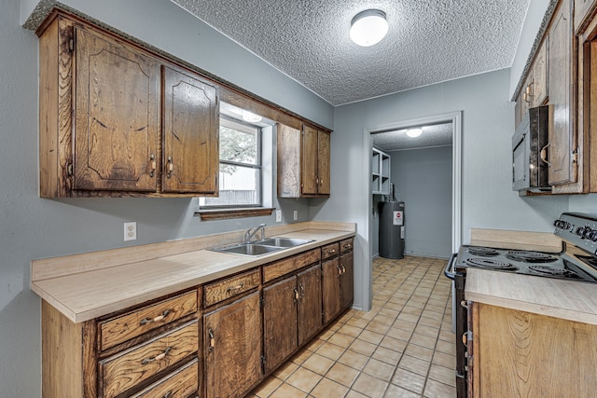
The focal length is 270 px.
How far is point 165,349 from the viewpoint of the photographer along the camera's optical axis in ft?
4.05

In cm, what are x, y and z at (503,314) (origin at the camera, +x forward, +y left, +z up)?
(115, -86, -49)

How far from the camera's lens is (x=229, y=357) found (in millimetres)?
1573

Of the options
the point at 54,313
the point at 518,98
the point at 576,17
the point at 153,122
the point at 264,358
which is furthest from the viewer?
the point at 518,98

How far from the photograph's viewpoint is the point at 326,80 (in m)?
2.67

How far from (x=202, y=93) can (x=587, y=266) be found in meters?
2.41

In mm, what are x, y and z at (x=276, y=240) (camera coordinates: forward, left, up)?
(2629, 211, -395)

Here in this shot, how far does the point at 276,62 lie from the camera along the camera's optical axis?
7.63 ft

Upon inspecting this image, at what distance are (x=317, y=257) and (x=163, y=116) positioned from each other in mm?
1640

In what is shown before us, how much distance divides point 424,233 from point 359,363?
4.35 meters

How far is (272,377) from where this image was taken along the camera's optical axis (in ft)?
6.46

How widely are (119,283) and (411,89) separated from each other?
3.00 m

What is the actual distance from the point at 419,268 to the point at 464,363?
3427 millimetres

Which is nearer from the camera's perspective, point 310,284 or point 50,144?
point 50,144

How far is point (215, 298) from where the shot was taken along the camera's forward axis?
149 cm

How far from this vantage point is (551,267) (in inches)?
63.4

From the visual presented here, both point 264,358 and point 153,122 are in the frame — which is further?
point 264,358

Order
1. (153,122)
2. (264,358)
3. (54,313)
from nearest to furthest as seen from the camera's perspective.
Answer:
(54,313) < (153,122) < (264,358)

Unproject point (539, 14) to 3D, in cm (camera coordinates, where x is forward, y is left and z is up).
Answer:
(141, -125, 95)

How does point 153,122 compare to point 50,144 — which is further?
point 153,122

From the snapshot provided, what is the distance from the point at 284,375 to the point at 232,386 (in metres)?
0.53

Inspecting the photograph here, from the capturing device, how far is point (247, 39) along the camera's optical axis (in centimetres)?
199

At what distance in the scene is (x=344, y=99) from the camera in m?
3.15
